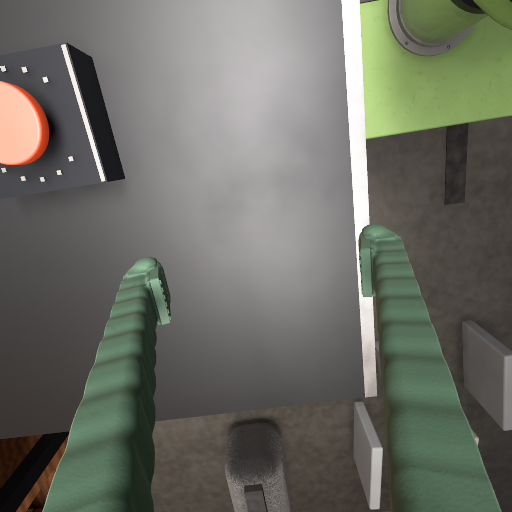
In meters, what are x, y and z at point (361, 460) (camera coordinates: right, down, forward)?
(0.524, 1.015, 1.549)

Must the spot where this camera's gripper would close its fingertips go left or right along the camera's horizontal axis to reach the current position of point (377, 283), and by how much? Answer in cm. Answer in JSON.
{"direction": "right", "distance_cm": 5.7}

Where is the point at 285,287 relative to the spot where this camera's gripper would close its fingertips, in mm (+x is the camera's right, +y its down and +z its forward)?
(51, 51, 347)

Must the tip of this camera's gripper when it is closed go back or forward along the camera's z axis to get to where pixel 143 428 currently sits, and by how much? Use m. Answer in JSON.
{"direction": "back", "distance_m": 0.137}

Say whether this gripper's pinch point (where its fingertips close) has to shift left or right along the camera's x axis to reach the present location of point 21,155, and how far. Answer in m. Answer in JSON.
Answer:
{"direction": "left", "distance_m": 0.309}

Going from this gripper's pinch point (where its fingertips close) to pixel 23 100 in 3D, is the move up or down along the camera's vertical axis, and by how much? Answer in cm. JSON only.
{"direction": "up", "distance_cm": 20.0}

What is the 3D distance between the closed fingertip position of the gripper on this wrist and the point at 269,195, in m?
0.32

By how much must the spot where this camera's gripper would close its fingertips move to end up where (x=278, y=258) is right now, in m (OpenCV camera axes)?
(0.037, -0.003, 0.330)

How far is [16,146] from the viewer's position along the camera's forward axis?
0.40 metres

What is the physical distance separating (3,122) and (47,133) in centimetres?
4.8

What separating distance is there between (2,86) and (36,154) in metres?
0.08

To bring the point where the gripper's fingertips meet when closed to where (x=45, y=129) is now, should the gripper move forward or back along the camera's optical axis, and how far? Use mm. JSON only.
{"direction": "forward", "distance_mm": 172}

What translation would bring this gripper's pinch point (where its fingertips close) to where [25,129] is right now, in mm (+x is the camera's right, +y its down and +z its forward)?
(-297, -168, 163)

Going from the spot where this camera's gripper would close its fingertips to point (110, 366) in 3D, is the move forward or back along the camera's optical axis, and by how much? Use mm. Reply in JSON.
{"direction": "back", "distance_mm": 120}

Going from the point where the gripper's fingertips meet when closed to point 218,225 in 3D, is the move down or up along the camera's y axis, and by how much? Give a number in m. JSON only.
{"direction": "up", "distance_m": 0.061}

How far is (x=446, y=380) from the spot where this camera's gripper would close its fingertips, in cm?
16.0

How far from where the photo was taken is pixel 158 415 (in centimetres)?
67.7

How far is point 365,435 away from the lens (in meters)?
1.44

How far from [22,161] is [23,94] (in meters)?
0.08

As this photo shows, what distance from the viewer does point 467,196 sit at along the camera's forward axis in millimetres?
1292
